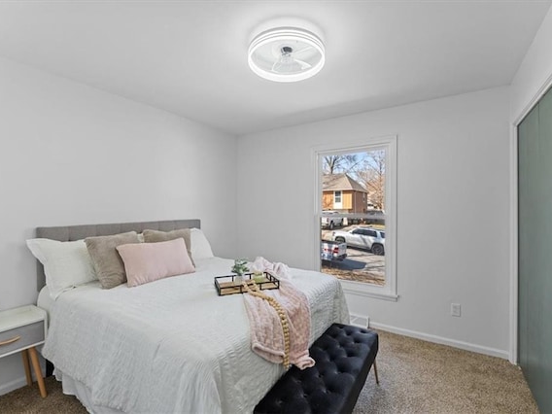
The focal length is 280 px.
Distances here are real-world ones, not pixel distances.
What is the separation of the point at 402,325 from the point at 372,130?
2160 mm

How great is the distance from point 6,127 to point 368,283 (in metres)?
3.66

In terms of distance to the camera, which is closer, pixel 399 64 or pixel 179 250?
pixel 399 64

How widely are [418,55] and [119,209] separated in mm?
2957

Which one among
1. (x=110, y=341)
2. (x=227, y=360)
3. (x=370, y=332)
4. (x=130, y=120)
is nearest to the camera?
(x=227, y=360)

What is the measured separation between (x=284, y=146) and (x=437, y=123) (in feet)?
6.05

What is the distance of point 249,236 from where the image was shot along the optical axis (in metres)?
4.21

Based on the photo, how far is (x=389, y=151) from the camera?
3119mm

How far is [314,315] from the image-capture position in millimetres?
2025

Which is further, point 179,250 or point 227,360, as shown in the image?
point 179,250

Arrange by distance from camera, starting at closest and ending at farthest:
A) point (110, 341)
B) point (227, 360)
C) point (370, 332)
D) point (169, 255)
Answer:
1. point (227, 360)
2. point (110, 341)
3. point (370, 332)
4. point (169, 255)

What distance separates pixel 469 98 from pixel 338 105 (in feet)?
4.05

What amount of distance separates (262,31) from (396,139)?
6.37 ft

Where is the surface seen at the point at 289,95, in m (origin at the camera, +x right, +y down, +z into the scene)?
(0.13, -1.11, 2.83)

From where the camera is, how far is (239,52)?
2.05 metres

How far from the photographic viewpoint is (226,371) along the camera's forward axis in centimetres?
127

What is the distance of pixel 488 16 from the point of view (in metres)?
1.63

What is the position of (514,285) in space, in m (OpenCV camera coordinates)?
(2.06, 0.67, 2.41)

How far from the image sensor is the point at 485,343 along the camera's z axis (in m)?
2.61

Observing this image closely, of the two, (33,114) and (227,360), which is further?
(33,114)

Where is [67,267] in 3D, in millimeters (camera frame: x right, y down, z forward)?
(-1565, 457, 2161)

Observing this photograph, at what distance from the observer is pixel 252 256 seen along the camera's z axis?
4.17m

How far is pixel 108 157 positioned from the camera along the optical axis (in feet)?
9.13
